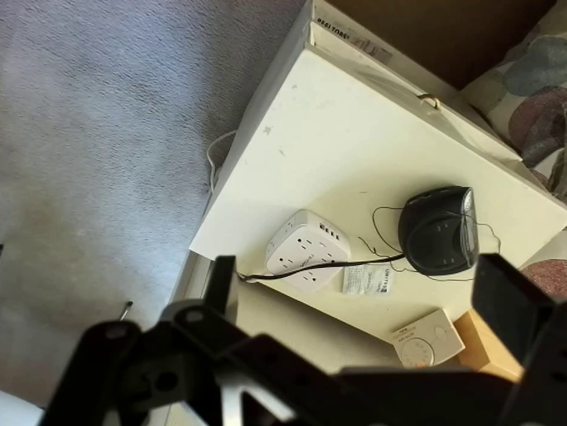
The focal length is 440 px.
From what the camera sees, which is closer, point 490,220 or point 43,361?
point 490,220

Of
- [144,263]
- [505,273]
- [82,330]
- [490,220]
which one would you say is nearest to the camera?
[505,273]

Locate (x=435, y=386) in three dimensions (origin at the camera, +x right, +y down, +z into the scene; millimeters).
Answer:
(31, 36, 92)

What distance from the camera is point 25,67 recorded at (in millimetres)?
1270

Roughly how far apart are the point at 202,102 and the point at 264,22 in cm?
29.1

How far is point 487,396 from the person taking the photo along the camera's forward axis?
0.089 meters

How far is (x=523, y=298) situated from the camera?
0.423ft

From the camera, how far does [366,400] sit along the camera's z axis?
0.078 meters

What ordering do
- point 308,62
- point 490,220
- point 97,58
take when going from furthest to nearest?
point 97,58 → point 490,220 → point 308,62

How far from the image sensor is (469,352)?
0.748m

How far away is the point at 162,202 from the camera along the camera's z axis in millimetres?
1498

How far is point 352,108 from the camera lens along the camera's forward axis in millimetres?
568

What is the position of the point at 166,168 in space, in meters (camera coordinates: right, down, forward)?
(-0.382, -0.144, 1.430)

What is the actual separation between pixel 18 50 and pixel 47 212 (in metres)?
0.548

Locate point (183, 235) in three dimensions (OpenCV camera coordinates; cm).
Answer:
(-35.7, 8.1, 156.8)

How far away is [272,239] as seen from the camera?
676 mm

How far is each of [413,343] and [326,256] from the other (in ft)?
0.826

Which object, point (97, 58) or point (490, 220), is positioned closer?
point (490, 220)

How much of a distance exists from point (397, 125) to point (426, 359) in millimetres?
404

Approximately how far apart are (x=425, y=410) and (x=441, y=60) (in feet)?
3.962

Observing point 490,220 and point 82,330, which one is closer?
point 490,220

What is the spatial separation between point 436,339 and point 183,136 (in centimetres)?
95.4

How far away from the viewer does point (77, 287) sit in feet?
5.654
